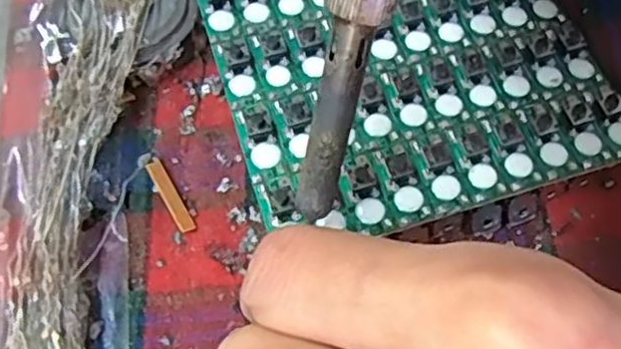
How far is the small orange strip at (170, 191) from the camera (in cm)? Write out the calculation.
Edges: (149, 158), (190, 233)
Actual size ≈ 2.1 cm
Size in the image = √((190 - 149)² + (233 - 158)²) = 85 px
Focal length ≈ 690 px
Depth = focal length × actual size / size in the image = 690 × 2.1 / 85 = 17.0 cm
